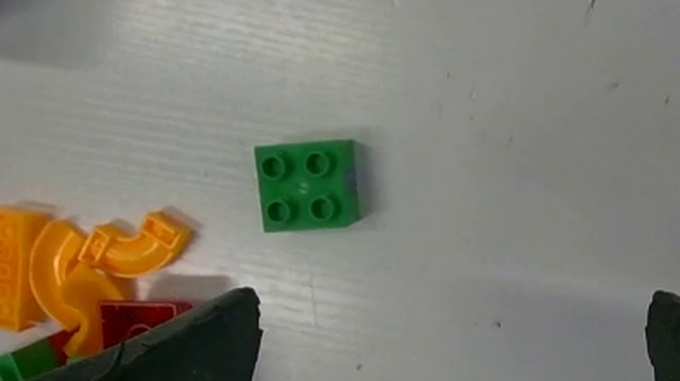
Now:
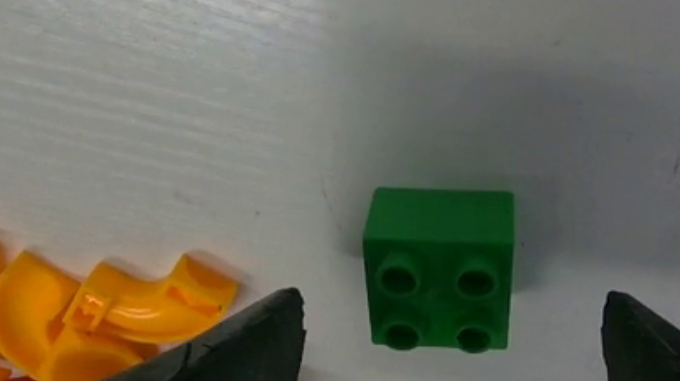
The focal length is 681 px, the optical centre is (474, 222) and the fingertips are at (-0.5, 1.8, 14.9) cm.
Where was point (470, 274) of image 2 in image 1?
[312, 157]
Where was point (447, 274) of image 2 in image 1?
[300, 159]
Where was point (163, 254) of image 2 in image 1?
[146, 212]
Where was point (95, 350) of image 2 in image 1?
[92, 280]
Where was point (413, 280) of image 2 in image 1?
[280, 165]
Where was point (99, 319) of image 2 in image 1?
[98, 257]
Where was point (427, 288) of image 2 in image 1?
[291, 172]
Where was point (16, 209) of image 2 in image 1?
[68, 189]
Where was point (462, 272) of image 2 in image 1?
[308, 155]
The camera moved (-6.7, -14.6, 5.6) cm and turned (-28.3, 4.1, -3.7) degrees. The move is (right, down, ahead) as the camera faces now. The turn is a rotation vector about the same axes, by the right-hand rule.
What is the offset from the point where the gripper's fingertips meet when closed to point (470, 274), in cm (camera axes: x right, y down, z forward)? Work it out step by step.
Same point in image 1: (312, 157)
Lens distortion: small
With the camera's turn undone = (312, 157) rotated by (28.3, -4.1, 3.7) degrees = (238, -255)
Disparity in y = -255 - 274 = -529 px
Pixels from centre = -255 - 222 = -477 px
Depth = (focal length · move down - pixels from centre · move ahead) / disparity = (681 · (-14.6) - (-477) · 5.6) / (-529) = (-9942.6 - (-2671.2)) / (-529) = -7271.4 / (-529) = 13.7 cm
Right of the camera = (x - centre x) · depth / focal length = (470 - 474) · 13.7 / 681 = -0.1 cm
Down from the camera = (y - centre y) · depth / focal length = (274 - 222) · 13.7 / 681 = 1.0 cm
Offset = (right, down, depth) - fingertips = (-0.1, 1.0, 13.7) - (-0.5, 1.8, 14.9) = (0.4, -0.8, -1.2) cm
If I closed now, would that point be between the fingertips? maybe
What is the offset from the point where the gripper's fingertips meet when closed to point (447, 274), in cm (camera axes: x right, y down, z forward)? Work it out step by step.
Same point in image 1: (300, 159)
Lens distortion: small
With the camera's turn undone = (300, 159) rotated by (28.3, -4.1, 3.7) degrees = (223, -254)
Disparity in y = -254 - 274 = -528 px
Pixels from centre = -254 - 222 = -476 px
Depth = (focal length · move down - pixels from centre · move ahead) / disparity = (681 · (-14.6) - (-476) · 5.6) / (-528) = (-9942.6 - (-2665.6)) / (-528) = -7277 / (-528) = 13.8 cm
Right of the camera = (x - centre x) · depth / focal length = (447 - 474) · 13.8 / 681 = -0.5 cm
Down from the camera = (y - centre y) · depth / focal length = (274 - 222) · 13.8 / 681 = 1.1 cm
Offset = (right, down, depth) - fingertips = (-0.5, 1.1, 13.8) - (-0.5, 1.8, 14.9) = (0.0, -0.7, -1.1) cm
If I closed now, would that point be between the fingertips? maybe
